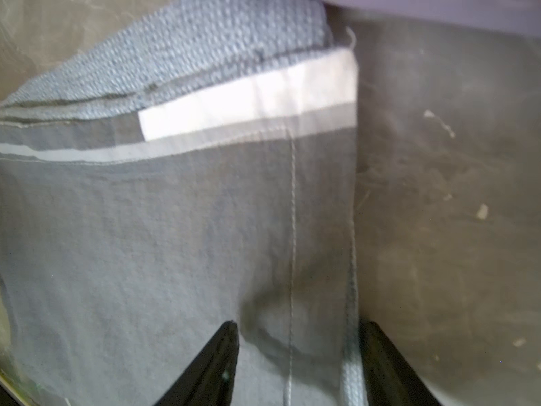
depth from camera for the spot at (481, 239)
Reply in plain English. Depth: 2.8in.
what's the real distance the spot at (274, 205) to the spot at (481, 239)
Reply in plain English. ~2.8in
From the camera, how far is the spot at (138, 85)? Reply in plain English. It's roughly 3.8in from the lens.
does the camera sit more than 2in from the spot at (237, 89)
Return a boolean. True
The spot at (39, 163) vs the spot at (274, 205), which is nearer the lens? Reply in plain English. I'd say the spot at (274, 205).
Tell me how far it is between the spot at (537, 74) and the spot at (39, 163). Reply in plain English. Roughly 8.7in in a straight line.
